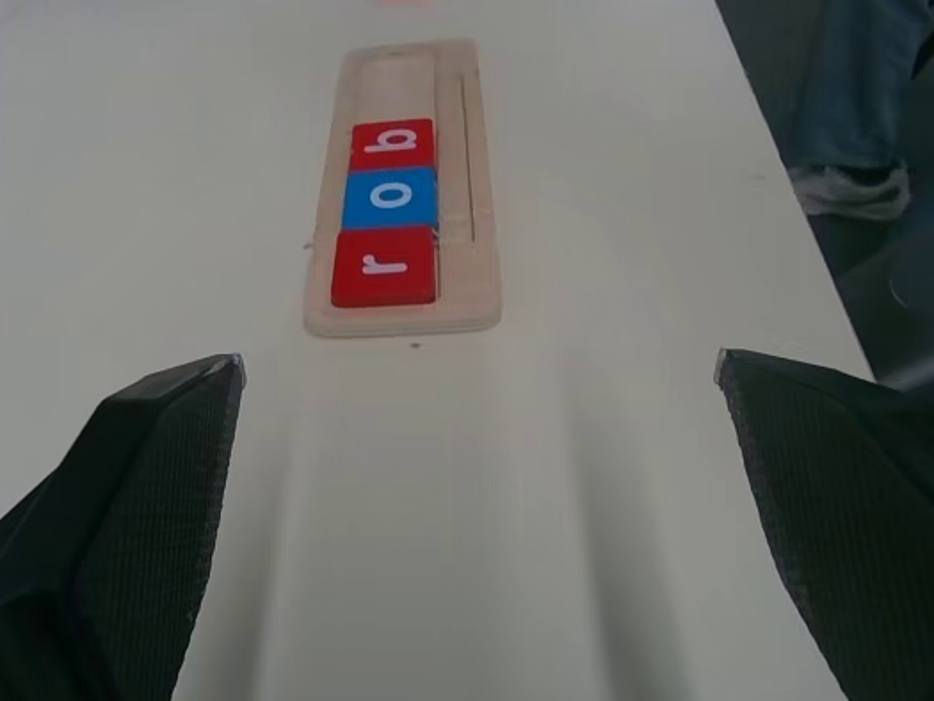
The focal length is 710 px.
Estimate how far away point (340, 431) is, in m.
0.188
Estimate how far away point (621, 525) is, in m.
0.164
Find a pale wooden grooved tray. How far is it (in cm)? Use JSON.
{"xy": [413, 80], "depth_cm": 29.3}
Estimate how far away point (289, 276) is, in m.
0.227
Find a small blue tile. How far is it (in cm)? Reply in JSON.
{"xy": [394, 196], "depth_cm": 23.9}
